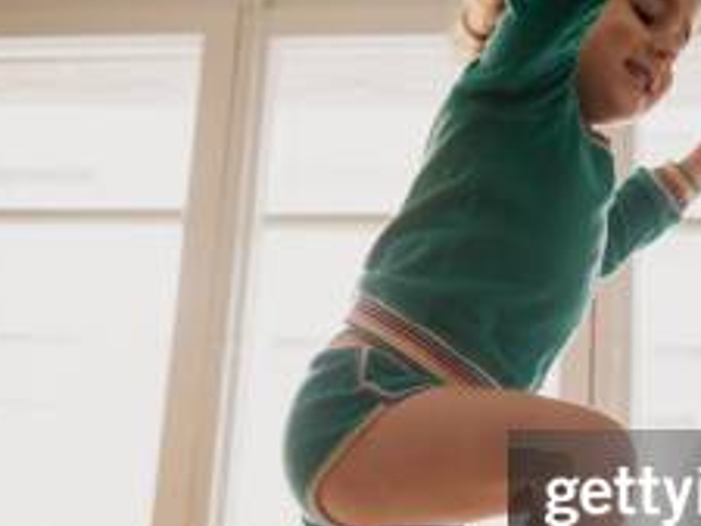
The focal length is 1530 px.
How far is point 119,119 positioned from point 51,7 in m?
0.24

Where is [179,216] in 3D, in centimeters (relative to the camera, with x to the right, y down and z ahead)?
(-29, -8, 259)

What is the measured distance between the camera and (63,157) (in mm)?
2715

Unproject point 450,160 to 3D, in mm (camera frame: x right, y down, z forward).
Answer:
(94, -97, 1458)

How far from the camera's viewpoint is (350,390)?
1358 millimetres

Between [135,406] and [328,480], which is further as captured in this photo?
[135,406]

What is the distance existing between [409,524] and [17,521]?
4.21 feet

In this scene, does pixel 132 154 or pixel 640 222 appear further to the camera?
pixel 132 154

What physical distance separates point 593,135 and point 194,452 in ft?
3.63

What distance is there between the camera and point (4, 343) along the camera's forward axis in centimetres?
257

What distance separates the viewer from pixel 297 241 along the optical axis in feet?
8.36

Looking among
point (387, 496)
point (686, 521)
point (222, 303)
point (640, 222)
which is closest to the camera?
point (387, 496)

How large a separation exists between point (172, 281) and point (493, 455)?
4.50 feet

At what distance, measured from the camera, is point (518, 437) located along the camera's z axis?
4.15 ft

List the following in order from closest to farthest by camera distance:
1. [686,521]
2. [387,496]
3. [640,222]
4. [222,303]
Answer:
1. [387,496]
2. [640,222]
3. [686,521]
4. [222,303]

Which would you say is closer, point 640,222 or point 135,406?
point 640,222

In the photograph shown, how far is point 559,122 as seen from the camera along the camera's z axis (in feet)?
4.69

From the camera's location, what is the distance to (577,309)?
1.44 meters

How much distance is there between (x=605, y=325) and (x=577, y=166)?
990 mm

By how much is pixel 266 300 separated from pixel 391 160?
1.07ft

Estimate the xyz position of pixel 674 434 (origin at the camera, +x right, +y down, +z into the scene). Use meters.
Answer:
(0.49, 0.26, 2.32)

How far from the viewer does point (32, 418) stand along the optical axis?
8.25 feet

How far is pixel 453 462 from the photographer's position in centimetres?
127
